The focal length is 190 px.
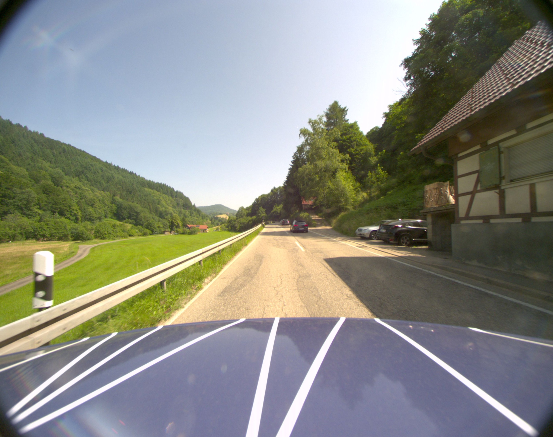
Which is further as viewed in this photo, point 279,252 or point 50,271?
point 50,271

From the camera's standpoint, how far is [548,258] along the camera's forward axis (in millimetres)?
4141

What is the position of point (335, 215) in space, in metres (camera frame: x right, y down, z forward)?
(11.44, -1.08, 38.55)

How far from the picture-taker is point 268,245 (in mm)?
12911

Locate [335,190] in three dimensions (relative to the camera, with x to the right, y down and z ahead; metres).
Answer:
(9.84, -5.06, 33.08)

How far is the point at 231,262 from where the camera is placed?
7890 millimetres

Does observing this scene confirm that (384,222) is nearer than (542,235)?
No

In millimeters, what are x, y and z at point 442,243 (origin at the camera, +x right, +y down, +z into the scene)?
(8258, 1118, 9712)

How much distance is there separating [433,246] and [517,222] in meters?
5.51

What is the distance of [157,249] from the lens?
67.0 m

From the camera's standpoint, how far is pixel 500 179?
5.04 meters

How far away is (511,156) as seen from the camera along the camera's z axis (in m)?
4.89

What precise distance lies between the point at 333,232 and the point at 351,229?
17.5 ft

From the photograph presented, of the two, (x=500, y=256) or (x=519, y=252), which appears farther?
(x=500, y=256)

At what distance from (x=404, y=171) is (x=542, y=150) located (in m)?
32.8

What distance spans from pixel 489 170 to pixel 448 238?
572 cm

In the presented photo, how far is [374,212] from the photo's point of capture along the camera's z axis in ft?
60.0

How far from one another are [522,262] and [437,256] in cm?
529

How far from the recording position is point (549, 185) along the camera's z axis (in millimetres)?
4244

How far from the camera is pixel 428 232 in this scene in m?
9.93

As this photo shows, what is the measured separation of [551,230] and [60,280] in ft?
173

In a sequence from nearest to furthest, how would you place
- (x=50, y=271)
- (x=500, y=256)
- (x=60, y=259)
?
(x=500, y=256), (x=50, y=271), (x=60, y=259)

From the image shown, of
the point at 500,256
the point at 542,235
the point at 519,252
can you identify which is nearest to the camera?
the point at 542,235
